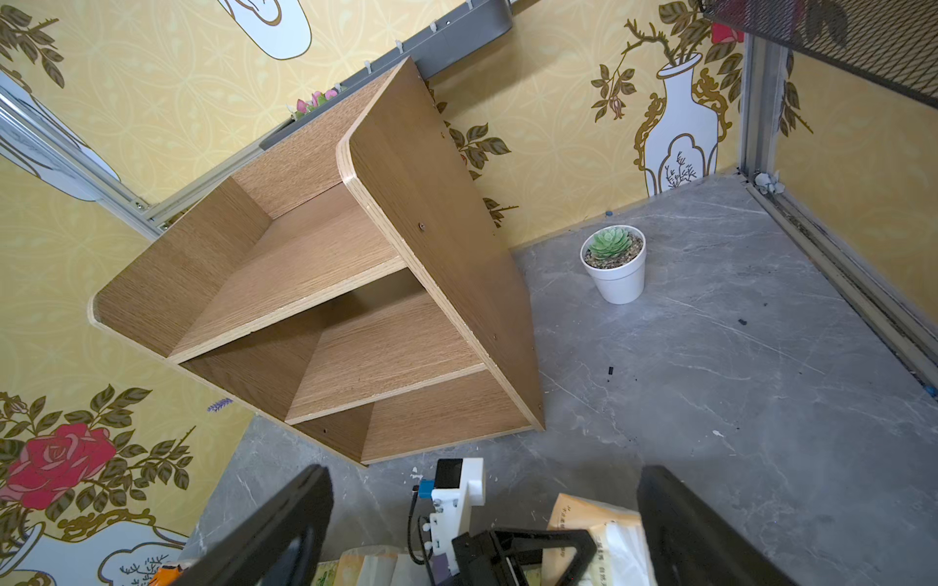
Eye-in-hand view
Q1. How far must the arm move sideways so the gripper is aligned with the succulent pot at pixel 620,283 in metres? Return JSON. Count left as positive.
A1. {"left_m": -0.204}

